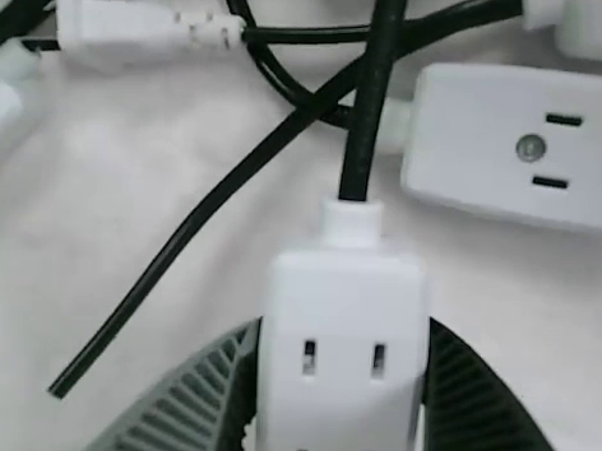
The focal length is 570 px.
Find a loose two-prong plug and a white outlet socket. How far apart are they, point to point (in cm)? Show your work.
Loose two-prong plug: pixel (133, 24), depth ≈ 12.9 cm
White outlet socket: pixel (342, 401), depth ≈ 10.4 cm
Difference across the image ≈ 9.0 cm
Depth difference = 12.9 - 10.4 = 2.5 cm
Straight-line distance = √(difference across the image² + depth difference²) = √(9.0² + 2.5²) = 9.3 cm
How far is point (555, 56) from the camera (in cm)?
12.9
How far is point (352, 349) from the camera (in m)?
0.103
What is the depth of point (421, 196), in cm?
12.3
